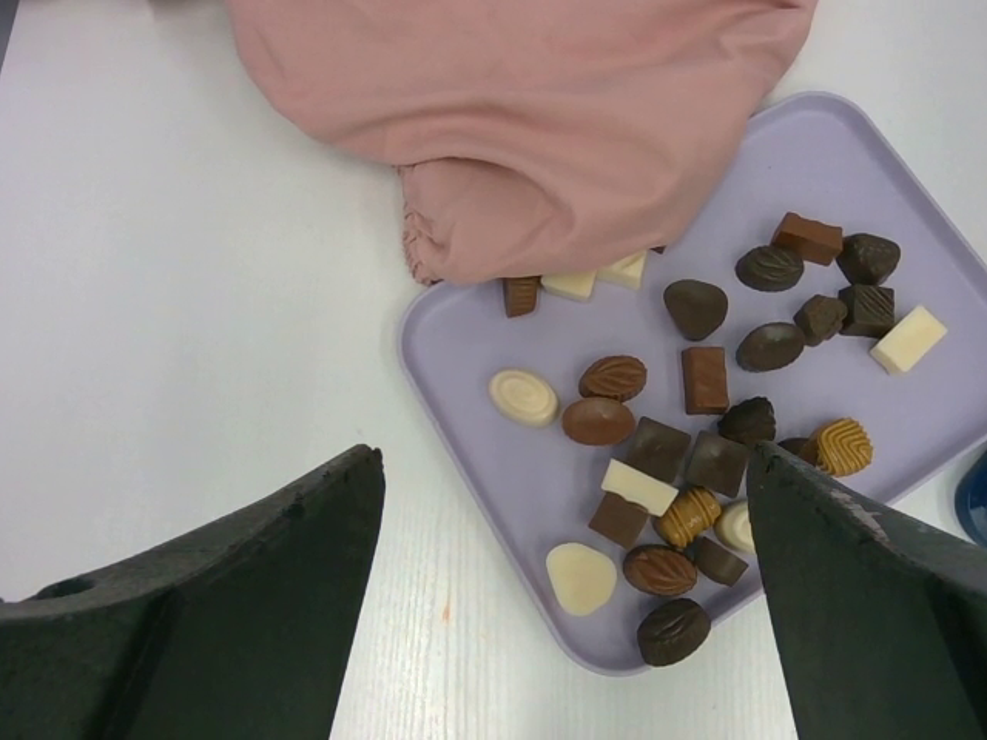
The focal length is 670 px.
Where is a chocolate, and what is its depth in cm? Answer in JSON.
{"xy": [694, 299], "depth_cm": 34.7}
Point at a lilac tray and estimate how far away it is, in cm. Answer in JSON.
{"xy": [818, 168], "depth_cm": 39.3}
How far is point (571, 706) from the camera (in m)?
0.317
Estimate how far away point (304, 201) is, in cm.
37.9
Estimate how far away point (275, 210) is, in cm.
37.7
